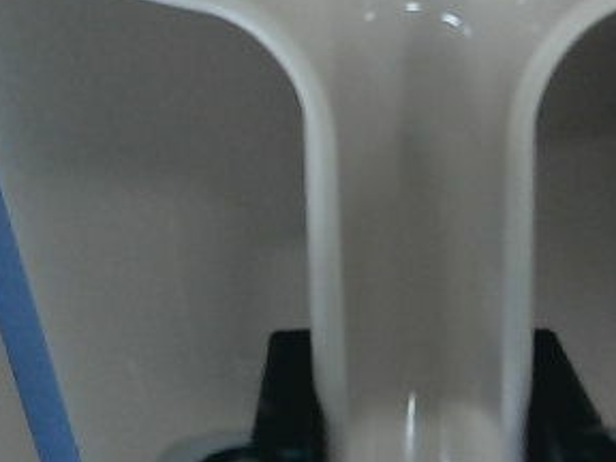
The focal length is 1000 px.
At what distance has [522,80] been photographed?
139 mm

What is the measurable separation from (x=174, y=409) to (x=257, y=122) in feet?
0.243

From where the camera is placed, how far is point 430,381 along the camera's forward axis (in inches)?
6.06

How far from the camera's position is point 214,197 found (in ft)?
0.734

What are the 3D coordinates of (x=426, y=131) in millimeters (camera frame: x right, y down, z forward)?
(18, -15, 149)

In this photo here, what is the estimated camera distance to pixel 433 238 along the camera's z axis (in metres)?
0.150

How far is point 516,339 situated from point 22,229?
0.127 meters

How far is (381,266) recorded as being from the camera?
150 millimetres

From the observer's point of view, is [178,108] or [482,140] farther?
[178,108]

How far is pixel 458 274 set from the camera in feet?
0.491

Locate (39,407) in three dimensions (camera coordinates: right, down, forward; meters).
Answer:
(-0.064, 0.042, 0.246)

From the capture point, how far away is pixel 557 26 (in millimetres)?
136

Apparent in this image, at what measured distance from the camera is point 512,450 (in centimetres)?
14.7

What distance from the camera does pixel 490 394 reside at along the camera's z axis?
0.488 feet

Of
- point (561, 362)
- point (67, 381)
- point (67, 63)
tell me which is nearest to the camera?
point (561, 362)

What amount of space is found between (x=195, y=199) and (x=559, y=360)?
105 mm

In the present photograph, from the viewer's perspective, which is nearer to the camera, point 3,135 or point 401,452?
point 401,452

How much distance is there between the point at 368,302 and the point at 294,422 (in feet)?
0.090

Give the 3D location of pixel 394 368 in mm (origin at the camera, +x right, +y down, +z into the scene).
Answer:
(13, 21, 153)

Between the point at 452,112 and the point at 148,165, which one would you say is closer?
the point at 452,112

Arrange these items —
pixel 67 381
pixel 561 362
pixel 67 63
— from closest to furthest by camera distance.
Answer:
pixel 561 362 → pixel 67 63 → pixel 67 381

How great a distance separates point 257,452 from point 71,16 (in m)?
0.124

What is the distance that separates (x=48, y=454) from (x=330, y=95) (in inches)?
5.74
